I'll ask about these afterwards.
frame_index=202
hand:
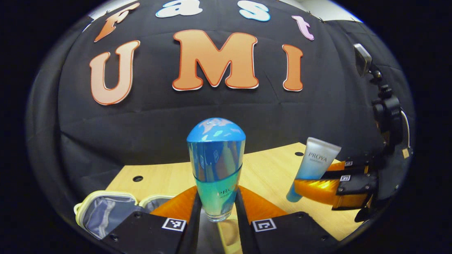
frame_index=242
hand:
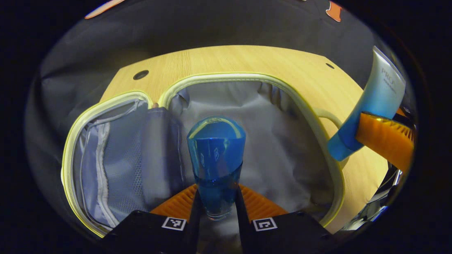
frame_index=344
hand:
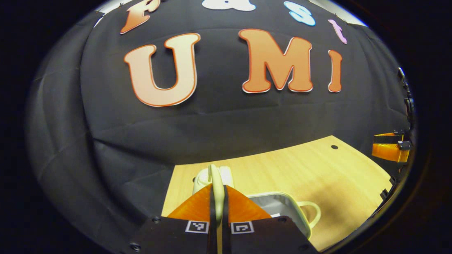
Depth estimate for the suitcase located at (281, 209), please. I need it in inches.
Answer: 14.1
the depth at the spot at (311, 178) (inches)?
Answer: 19.0
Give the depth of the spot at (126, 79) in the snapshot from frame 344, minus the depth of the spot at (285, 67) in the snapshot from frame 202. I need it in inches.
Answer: -6.1
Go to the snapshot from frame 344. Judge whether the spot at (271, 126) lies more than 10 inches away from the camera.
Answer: yep
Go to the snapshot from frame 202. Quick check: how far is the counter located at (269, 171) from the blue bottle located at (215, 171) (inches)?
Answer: 19.6
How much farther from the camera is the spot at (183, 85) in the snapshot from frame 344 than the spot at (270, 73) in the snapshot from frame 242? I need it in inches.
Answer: 4.9
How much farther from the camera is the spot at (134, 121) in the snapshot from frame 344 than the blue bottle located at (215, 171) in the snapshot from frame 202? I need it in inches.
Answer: 16.6
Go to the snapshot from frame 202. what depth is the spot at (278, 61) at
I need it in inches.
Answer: 21.1
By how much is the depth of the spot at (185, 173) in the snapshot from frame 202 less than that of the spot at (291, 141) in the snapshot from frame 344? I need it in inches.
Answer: 7.6
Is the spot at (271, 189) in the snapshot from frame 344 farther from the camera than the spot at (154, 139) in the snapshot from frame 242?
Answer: yep
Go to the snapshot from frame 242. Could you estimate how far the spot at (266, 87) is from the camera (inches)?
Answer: 9.2
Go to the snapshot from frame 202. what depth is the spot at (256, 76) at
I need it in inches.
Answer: 21.4
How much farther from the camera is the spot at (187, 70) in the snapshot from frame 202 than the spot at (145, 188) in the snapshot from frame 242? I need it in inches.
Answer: 13.7
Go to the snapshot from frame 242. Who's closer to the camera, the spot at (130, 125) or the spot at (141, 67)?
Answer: spot at (130, 125)
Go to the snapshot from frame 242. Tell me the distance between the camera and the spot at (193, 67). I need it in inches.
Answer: 13.5
